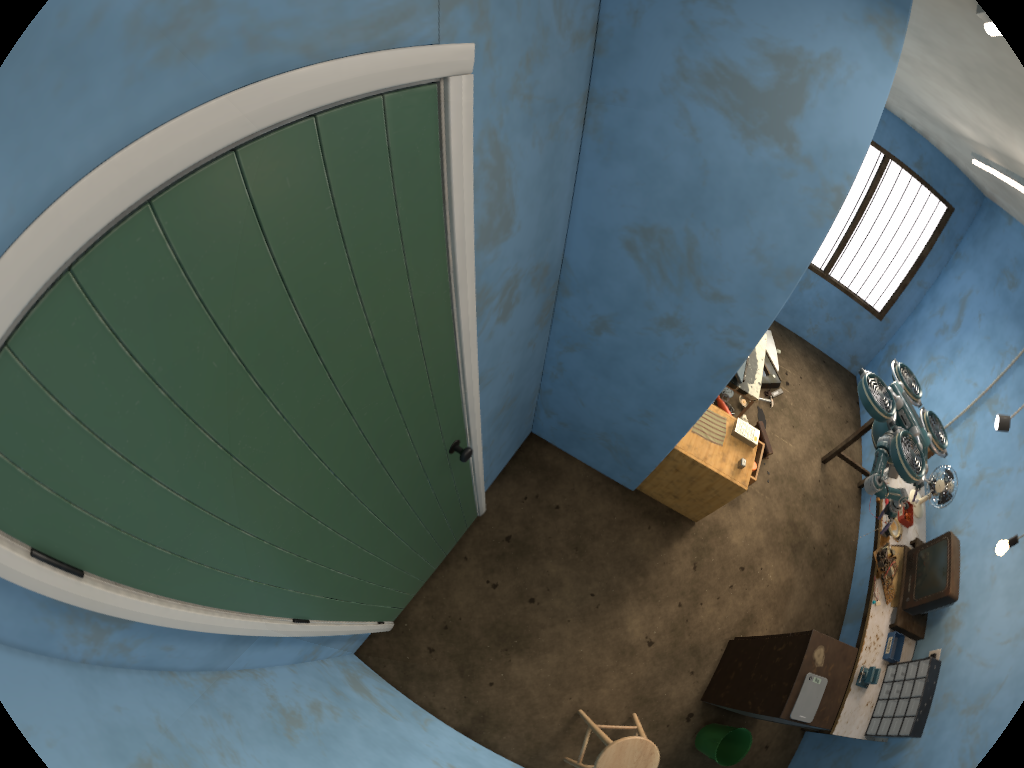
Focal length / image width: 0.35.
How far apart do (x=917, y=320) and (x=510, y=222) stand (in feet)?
13.274

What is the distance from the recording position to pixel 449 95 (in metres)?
0.392

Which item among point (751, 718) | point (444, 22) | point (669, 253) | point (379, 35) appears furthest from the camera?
point (751, 718)

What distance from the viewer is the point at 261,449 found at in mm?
442

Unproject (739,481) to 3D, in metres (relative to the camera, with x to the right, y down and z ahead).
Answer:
(1.151, 0.493, 1.543)

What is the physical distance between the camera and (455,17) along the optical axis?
35.2 centimetres

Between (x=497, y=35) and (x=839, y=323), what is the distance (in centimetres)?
414.3

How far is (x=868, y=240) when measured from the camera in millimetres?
2035

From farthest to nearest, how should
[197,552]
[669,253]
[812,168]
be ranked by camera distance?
[669,253], [812,168], [197,552]

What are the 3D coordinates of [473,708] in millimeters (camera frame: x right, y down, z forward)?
(-196, 1655, 1322)

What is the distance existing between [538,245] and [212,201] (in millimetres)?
931

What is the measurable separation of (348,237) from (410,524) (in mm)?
975

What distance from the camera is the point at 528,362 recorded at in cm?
155.0

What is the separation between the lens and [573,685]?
1414 millimetres

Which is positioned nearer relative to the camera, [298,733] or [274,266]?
[274,266]

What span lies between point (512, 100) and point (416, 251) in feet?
1.303

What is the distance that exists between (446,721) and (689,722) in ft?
4.391

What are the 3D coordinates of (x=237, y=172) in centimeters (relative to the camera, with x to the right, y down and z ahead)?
(-26.9, -20.7, 24.0)

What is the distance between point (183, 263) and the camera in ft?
0.779

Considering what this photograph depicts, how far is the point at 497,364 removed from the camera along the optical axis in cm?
125.3

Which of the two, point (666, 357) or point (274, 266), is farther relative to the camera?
point (666, 357)

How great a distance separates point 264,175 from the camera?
269 millimetres

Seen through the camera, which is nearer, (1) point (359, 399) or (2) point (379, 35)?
(2) point (379, 35)
